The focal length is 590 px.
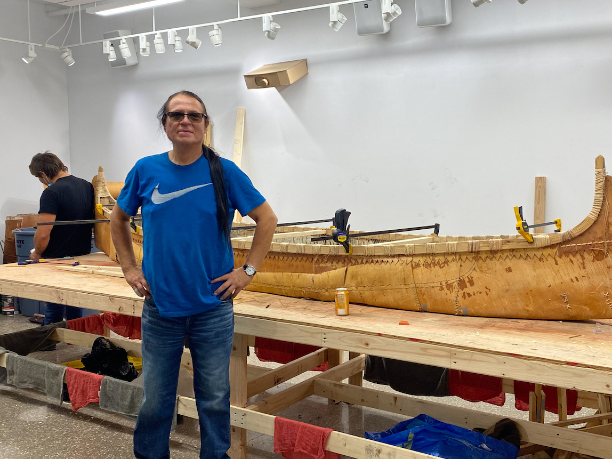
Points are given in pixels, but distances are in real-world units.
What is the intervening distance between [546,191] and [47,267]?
160 inches

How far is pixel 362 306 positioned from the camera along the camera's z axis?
298 cm

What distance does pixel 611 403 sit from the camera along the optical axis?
2.93m

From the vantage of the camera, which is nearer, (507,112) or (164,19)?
(507,112)

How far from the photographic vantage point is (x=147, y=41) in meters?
7.92

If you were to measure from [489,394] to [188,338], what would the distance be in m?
1.50

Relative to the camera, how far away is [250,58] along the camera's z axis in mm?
6930

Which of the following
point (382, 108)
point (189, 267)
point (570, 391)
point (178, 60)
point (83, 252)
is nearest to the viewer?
point (189, 267)

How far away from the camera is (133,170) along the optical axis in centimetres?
262

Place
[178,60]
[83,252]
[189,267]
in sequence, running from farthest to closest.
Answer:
[178,60]
[83,252]
[189,267]

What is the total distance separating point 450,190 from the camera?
5.57 meters

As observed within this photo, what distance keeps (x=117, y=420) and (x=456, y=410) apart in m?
2.05

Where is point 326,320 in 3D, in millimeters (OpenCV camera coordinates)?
(94, 405, 2644)

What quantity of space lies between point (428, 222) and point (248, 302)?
10.1ft

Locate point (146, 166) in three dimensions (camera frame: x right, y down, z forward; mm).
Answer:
(-664, -264, 2518)

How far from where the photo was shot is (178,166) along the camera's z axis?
98.8 inches

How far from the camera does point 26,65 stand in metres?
8.39

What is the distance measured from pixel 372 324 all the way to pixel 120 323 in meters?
2.54

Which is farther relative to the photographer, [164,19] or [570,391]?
[164,19]

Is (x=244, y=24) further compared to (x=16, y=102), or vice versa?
(x=16, y=102)

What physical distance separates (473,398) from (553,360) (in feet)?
3.64

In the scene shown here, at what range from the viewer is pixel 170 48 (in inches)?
301

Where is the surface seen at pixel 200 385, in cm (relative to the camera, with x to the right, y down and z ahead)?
(-46, 68, 262)
